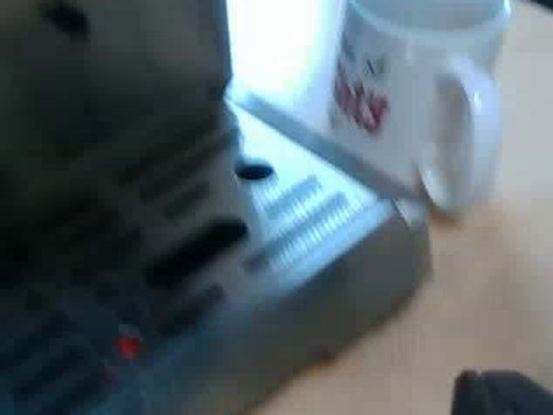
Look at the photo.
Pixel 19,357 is 6 cm above the table.
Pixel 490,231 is 0 cm above the table.
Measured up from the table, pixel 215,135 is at 6 cm.
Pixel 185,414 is 5 cm above the table.
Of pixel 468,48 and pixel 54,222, pixel 54,222 is lower.
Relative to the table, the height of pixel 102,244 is 6 cm.
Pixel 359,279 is 5 cm above the table.
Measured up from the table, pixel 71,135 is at 8 cm.
